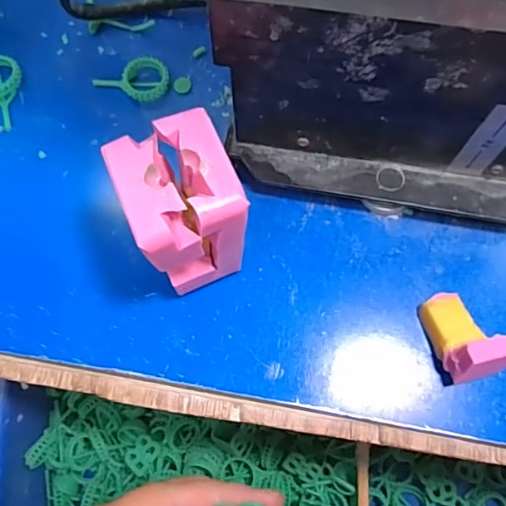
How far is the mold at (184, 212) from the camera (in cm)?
20.9
